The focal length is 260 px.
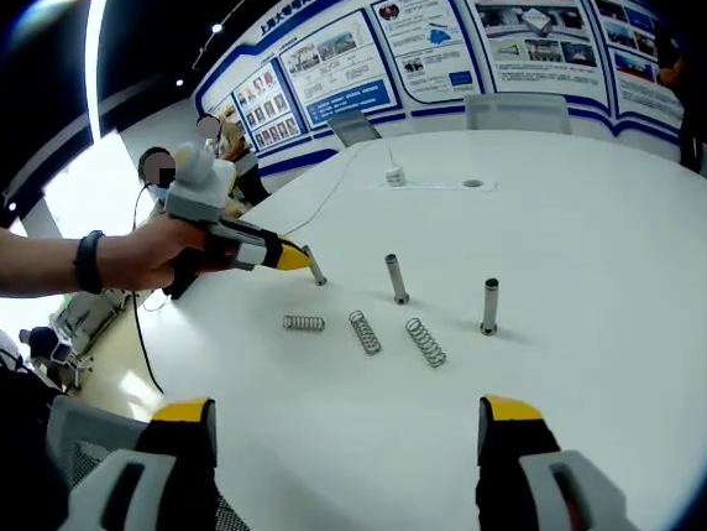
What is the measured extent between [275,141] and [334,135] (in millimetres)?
1022

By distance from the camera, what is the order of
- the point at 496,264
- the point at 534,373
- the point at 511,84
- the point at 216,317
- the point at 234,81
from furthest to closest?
the point at 234,81
the point at 511,84
the point at 216,317
the point at 496,264
the point at 534,373

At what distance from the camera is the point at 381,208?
48.4 cm

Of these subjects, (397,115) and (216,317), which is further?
(397,115)

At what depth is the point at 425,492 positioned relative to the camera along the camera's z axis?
12.1cm

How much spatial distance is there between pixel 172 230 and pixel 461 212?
39.4 cm

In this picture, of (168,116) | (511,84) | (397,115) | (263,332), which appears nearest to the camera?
(263,332)

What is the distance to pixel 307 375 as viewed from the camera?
0.238m

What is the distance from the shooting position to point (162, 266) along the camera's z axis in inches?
8.24

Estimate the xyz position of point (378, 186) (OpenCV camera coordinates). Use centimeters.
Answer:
(6.0, -18.6, 59.0)

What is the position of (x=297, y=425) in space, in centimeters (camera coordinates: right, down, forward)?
(-4.9, 14.0, 19.5)

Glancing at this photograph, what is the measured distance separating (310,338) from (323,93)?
2.751 m

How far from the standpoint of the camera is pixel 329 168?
903 mm

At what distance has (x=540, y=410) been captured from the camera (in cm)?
13.5

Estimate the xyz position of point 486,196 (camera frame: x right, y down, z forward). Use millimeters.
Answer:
(234, -124, 406)

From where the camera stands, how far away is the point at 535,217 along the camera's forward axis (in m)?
0.316

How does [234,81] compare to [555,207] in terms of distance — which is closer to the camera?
[555,207]

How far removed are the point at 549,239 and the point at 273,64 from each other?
10.690 ft

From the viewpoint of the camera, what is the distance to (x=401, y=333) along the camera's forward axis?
0.245 meters

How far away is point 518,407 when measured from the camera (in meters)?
0.081

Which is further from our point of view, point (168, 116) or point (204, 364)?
point (168, 116)

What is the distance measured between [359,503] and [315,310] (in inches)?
8.87

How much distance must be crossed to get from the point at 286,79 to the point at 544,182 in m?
2.983
